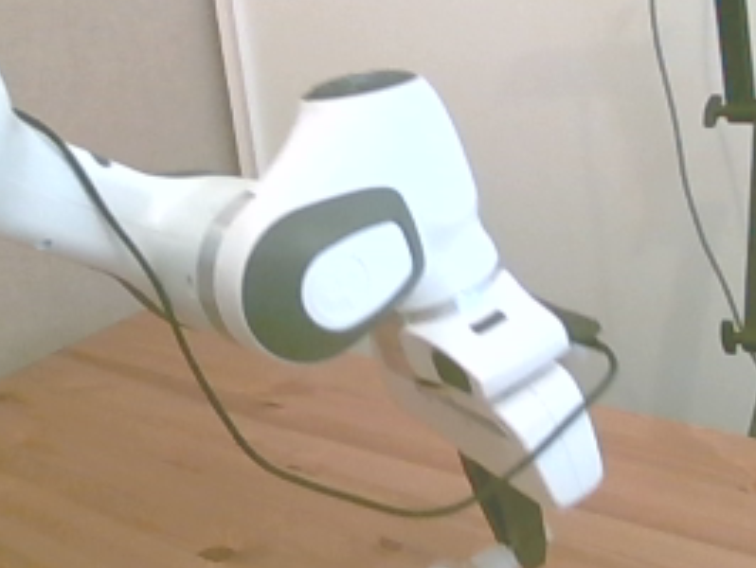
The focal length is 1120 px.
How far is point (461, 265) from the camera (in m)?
0.637
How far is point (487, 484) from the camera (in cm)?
72.0
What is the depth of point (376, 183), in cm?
60.0
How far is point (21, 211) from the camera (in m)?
0.596
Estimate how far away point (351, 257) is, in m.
0.577
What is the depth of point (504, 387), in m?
0.605
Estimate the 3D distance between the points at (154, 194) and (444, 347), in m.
0.189
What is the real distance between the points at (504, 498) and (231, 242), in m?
0.261
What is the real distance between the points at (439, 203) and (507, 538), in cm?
25.4
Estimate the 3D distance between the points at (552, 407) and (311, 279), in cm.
15.7
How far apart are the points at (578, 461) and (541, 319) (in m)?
0.080
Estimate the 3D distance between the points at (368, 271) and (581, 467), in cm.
16.6
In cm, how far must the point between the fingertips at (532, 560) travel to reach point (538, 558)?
1.2
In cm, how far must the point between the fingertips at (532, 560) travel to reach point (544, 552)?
1.4
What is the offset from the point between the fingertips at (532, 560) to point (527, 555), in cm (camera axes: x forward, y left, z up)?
-1.7, 0.7, 0.9
